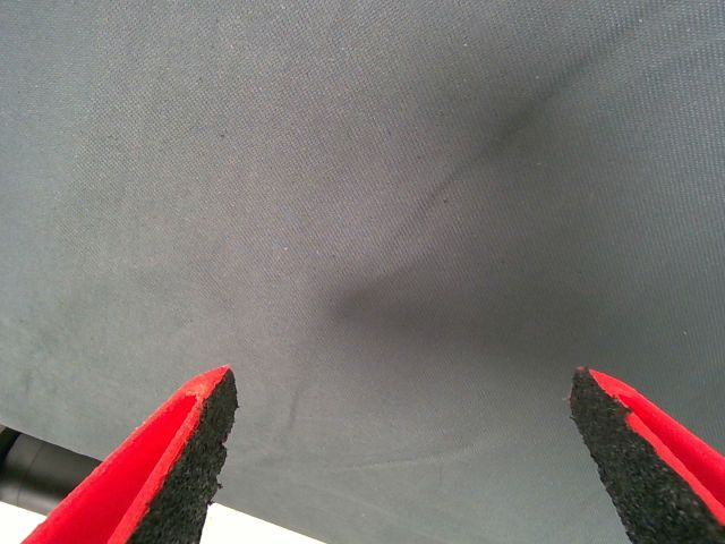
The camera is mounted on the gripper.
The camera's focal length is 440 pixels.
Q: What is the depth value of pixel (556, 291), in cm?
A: 15.3 cm
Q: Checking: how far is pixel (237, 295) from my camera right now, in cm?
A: 16.7 cm
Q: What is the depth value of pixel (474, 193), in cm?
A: 13.9 cm
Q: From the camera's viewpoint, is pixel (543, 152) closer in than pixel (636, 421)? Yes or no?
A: no
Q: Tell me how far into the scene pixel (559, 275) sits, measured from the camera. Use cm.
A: 15.0 cm
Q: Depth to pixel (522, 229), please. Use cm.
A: 14.3 cm
